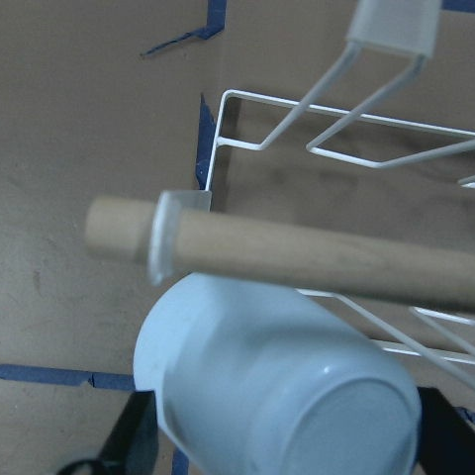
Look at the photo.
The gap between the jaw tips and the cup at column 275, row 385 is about 5.6cm.
